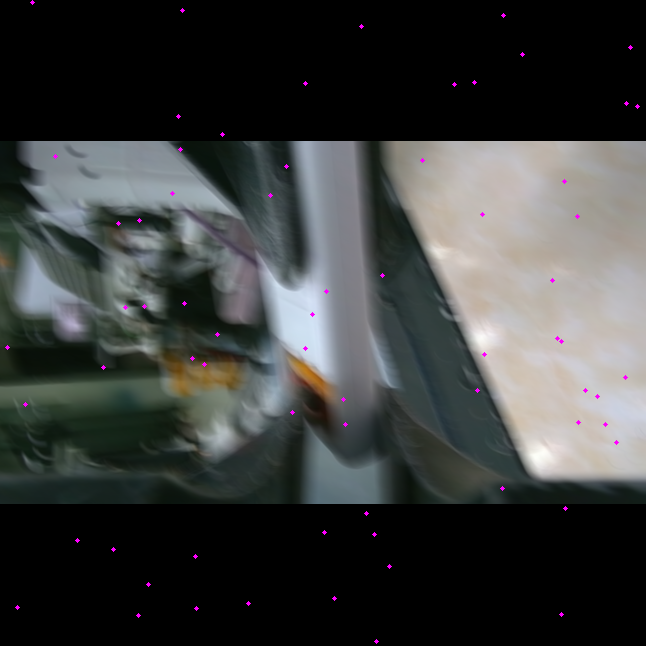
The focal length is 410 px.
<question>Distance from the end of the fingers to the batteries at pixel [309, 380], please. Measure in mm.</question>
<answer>approx. 20 mm</answer>
